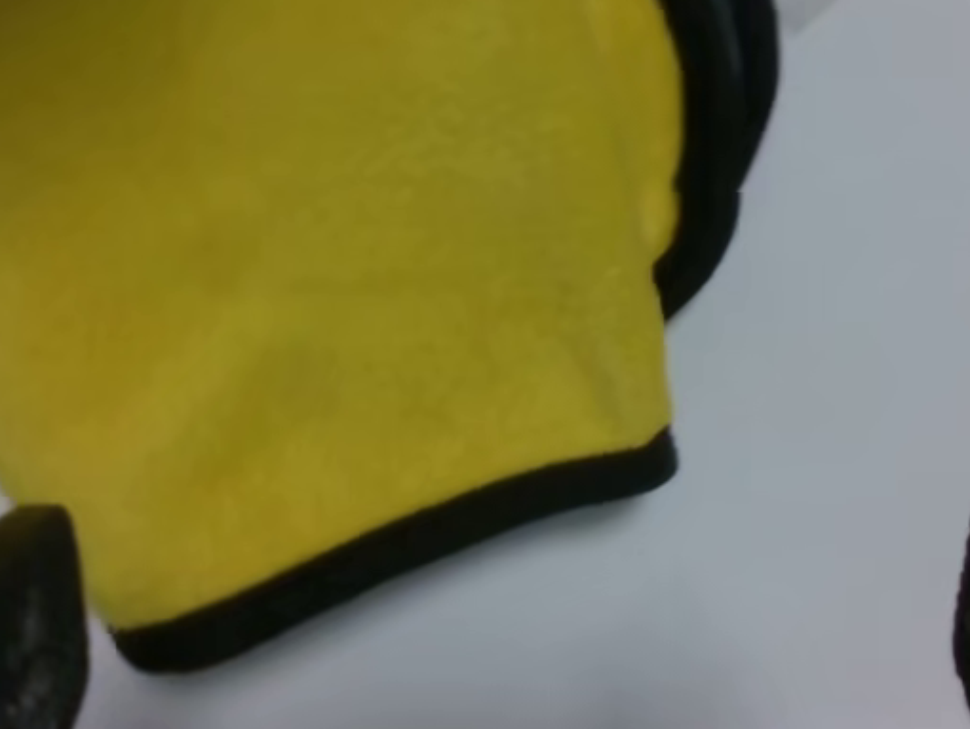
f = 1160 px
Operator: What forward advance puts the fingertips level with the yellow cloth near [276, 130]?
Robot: 96 mm
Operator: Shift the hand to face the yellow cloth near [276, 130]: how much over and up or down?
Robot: left 35 mm, up 21 mm
